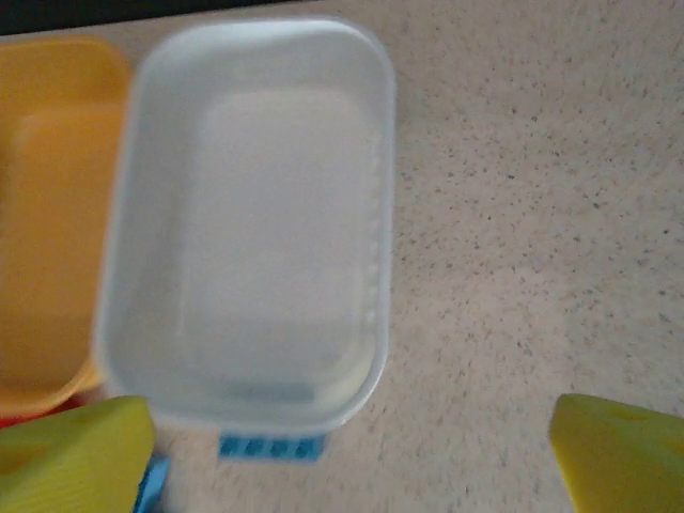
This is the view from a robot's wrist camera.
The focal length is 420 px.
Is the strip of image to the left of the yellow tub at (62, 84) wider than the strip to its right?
No
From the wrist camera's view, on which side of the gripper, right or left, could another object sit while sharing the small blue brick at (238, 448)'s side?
Left
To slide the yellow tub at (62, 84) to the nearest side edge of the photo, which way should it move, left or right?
Left
